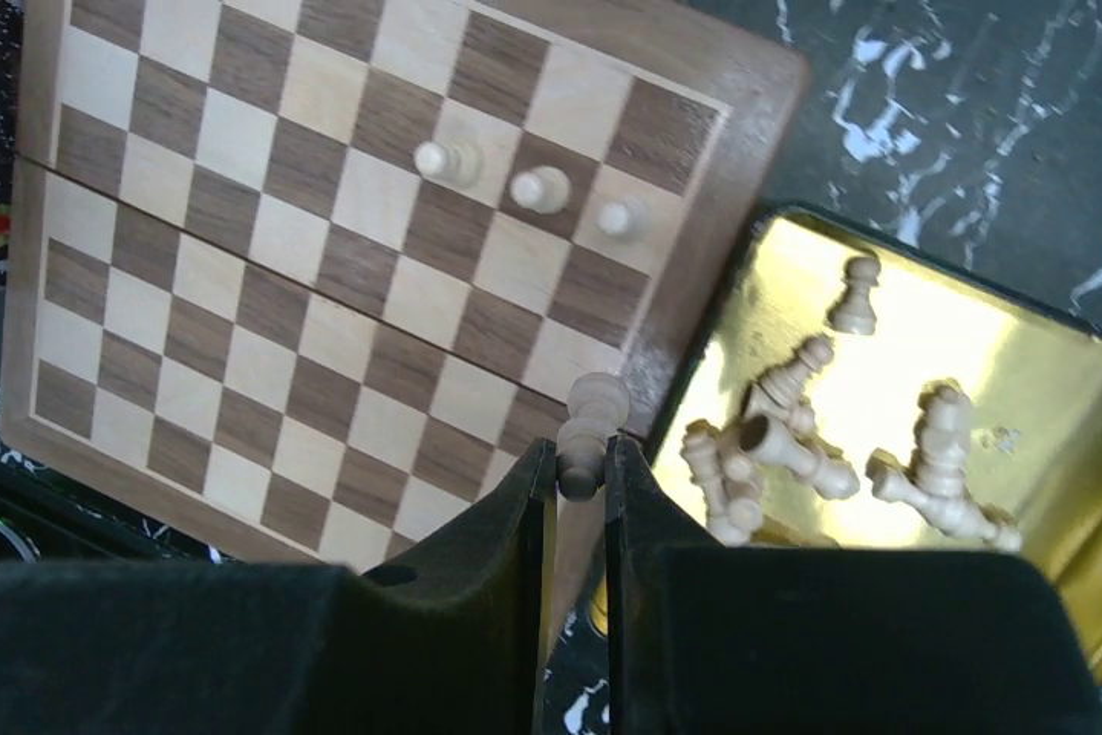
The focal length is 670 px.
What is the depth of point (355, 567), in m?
0.30
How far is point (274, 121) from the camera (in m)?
0.25
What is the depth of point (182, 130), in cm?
25.6
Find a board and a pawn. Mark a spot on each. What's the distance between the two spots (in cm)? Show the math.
Board: pixel (311, 328), depth ≈ 26.9 cm
Pawn: pixel (851, 317), depth ≈ 23.6 cm
Gap across the image ≈ 20.8 cm
Depth gap = 26.9 - 23.6 = 3.3 cm
Straight-line distance = sqrt(gap across the image^2 + depth gap^2) = sqrt(20.8^2 + 3.3^2) = 21.1 cm
